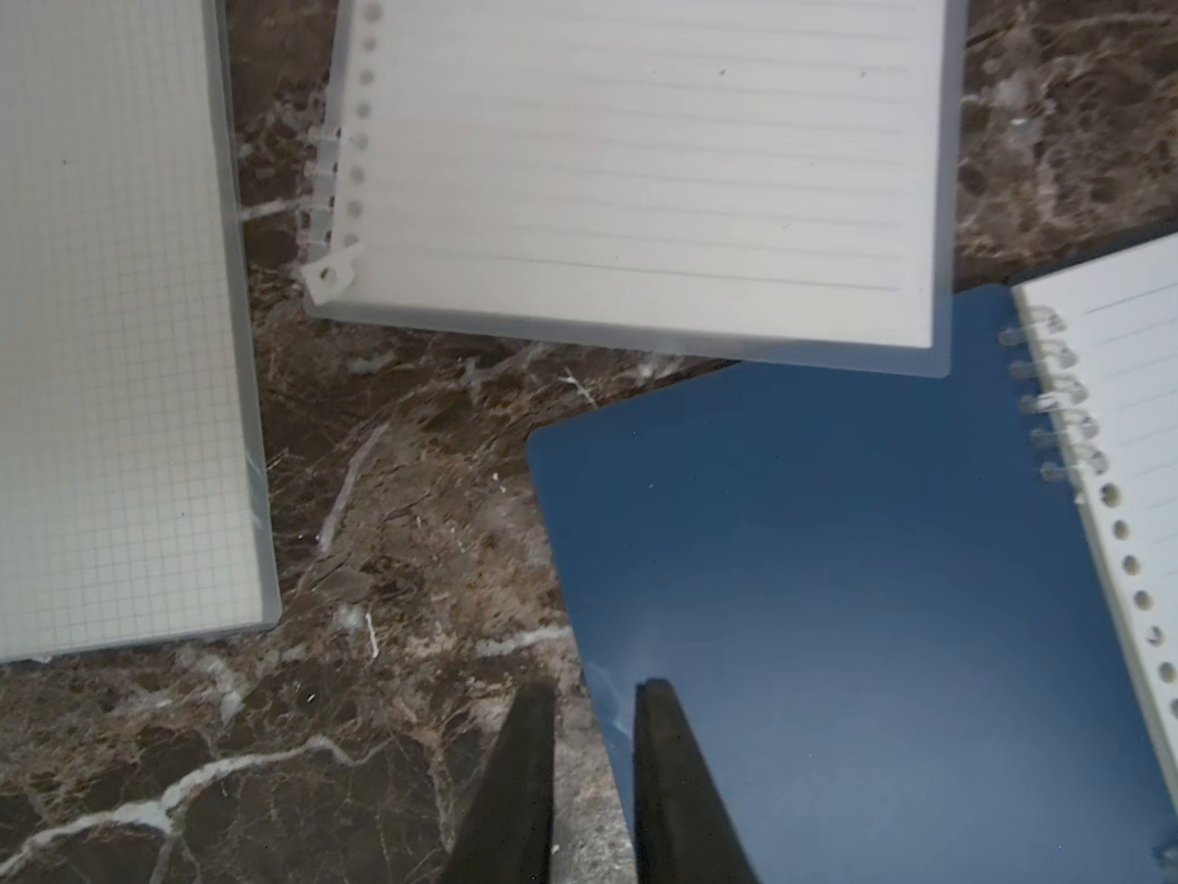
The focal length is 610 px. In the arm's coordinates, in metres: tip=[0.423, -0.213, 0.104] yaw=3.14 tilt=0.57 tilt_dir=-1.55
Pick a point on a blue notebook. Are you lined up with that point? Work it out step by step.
Blue notebook: at (811, 584)
Where the gripper would land: (597, 583)
Offset right in the image ≈ 0.063 m
Offset up in the image ≈ -0.001 m
Image right, in the arm's axes = (cos(yaw), sin(yaw)) = (cos(3.14), sin(3.14)) = (-1.000, 0.002)
Image up, in the arm's axes = (-sin(yaw), cos(yaw)) = (-0.002, -1.000)
Move = offset right × image right + offset up × image up = 0.063 × (-1.000, 0.002) + (-0.001) × (-0.002, -1.000) = (-0.063, 0.001) m
Target = tip + move = (0.423, -0.213) + (-0.063, 0.001) = (0.360, -0.212) m
Distance to move = √((-0.063)² + 0.001²) = 0.063 m
Lined up (within 0.02 m)? 0.063 ≥ 0.02, so no
